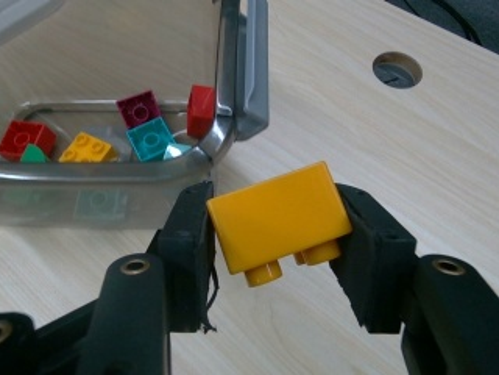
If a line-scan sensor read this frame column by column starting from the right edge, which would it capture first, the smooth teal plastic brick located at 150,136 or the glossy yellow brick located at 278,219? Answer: The glossy yellow brick
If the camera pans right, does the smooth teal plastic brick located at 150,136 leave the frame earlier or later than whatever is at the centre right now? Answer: Earlier
